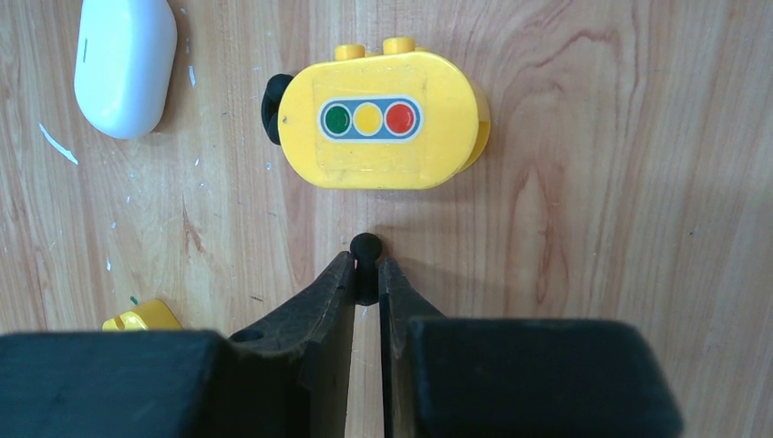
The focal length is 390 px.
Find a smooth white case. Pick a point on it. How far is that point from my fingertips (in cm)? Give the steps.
Where the fingertips would meet: pixel (366, 264), depth: about 14.9 cm
Smooth white case: pixel (124, 59), depth: about 15.4 cm
Forward = object depth - fingertip depth = 15.4 - 14.9 = 0.5 cm
Right of the fingertips: about -9.7 cm
Down from the fingertips: about -8.1 cm
Straight-line distance = sqrt(forward^2 + right^2 + down^2) = sqrt(0.5^2 + (-9.7)^2 + (-8.1)^2) = 12.6 cm
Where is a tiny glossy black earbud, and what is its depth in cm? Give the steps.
Position in the image: (365, 247)
Edges: (366, 233), (366, 305)
Apparent span = 305 - 233 = 72 px
Physical span: about 2.7 cm
Depth = focal length * physical span / apparent span = 390 * 2.7 / 72 = 14.6 cm
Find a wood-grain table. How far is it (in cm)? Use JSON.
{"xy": [593, 229], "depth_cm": 12.8}
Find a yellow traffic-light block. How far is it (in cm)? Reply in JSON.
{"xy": [383, 119], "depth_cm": 11.2}
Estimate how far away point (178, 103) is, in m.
0.178
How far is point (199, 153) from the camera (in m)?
0.180
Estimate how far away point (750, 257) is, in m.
0.114
